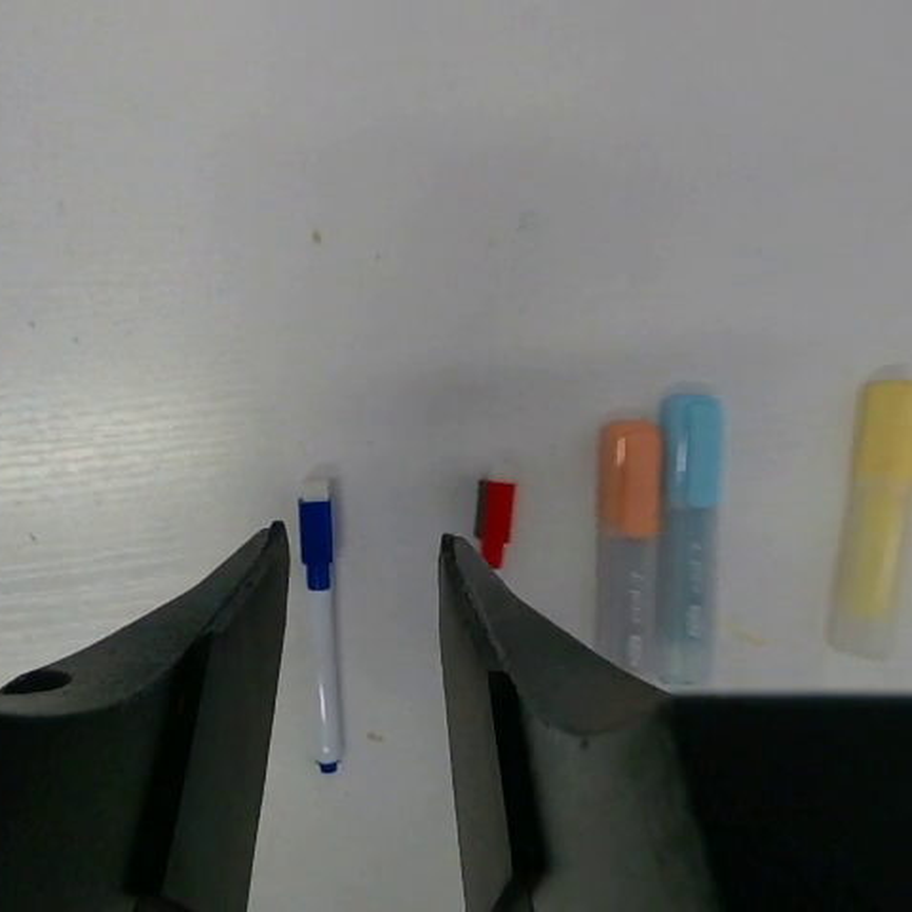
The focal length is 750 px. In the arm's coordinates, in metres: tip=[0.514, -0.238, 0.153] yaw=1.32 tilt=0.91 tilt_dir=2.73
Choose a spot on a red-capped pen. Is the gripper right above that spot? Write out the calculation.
Red-capped pen: at (493, 519)
Where the gripper would land: (314, 513)
Gap right in the image ≈ 0.068 m
Gap up in the image ≈ -0.002 m
Image right, in the arm's axes = (cos(yaw), sin(yaw)) = (cos(1.32), sin(1.32)) = (0.248, 0.969)
Image up, in the arm's axes = (-sin(yaw), cos(yaw)) = (-0.969, 0.248)
Move = gap right × image right + gap up × image up = 0.068 × (0.248, 0.969) + (-0.002) × (-0.969, 0.248) = (0.019, 0.065) m
Goal = tip + move = (0.514, -0.238) + (0.019, 0.065) = (0.533, -0.173) m
Length of the move = √(0.019² + 0.065²) = 0.068 m
Lined up (within 0.02 m)? 0.068 ≥ 0.02, so no
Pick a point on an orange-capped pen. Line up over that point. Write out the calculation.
Orange-capped pen: at (626, 542)
Where the gripper would land: (314, 513)
Gap right in the image ≈ 0.123 m
Gap up in the image ≈ -0.012 m
Image right, in the arm's axes = (cos(yaw), sin(yaw)) = (cos(1.32), sin(1.32)) = (0.248, 0.969)
Image up, in the arm's axes = (-sin(yaw), cos(yaw)) = (-0.969, 0.248)
Move = gap right × image right + gap up × image up = 0.123 × (0.248, 0.969) + (-0.012) × (-0.969, 0.248) = (0.042, 0.116) m
Goal = tip + move = (0.514, -0.238) + (0.042, 0.116) = (0.556, -0.122) m
Length of the move = √(0.042² + 0.116²) = 0.123 m
Lined up before the move (within 0.02 m)? 0.123 ≥ 0.02, so no
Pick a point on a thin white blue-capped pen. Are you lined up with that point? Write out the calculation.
Thin white blue-capped pen: at (318, 637)
Where the gripper would land: (314, 513)
Gap right in the image ≈ 0.003 m
Gap up in the image ≈ -0.048 m
Image right, in the arm's axes = (cos(yaw), sin(yaw)) = (cos(1.32), sin(1.32)) = (0.248, 0.969)
Image up, in the arm's axes = (-sin(yaw), cos(yaw)) = (-0.969, 0.248)
Move = gap right × image right + gap up × image up = 0.003 × (0.248, 0.969) + (-0.048) × (-0.969, 0.248) = (0.047, -0.009) m
Goal = tip + move = (0.514, -0.238) + (0.047, -0.009) = (0.561, -0.247) m
Length of the move = √(0.047² + (-0.009)²) = 0.048 m
Lined up (within 0.02 m)? 0.048 ≥ 0.02, so no
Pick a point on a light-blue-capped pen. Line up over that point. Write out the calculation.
Light-blue-capped pen: at (686, 542)
Where the gripper would land: (314, 513)
Gap right in the image ≈ 0.150 m
Gap up in the image ≈ -0.012 m
Image right, in the arm's axes = (cos(yaw), sin(yaw)) = (cos(1.32), sin(1.32)) = (0.248, 0.969)
Image up, in the arm's axes = (-sin(yaw), cos(yaw)) = (-0.969, 0.248)
Move = gap right × image right + gap up × image up = 0.150 × (0.248, 0.969) + (-0.012) × (-0.969, 0.248) = (0.049, 0.142) m
Goal = tip + move = (0.514, -0.238) + (0.049, 0.142) = (0.563, -0.096) m
Length of the move = √(0.049² + 0.142²) = 0.150 m
Lined up before the move (within 0.02 m)? 0.150 ≥ 0.02, so no
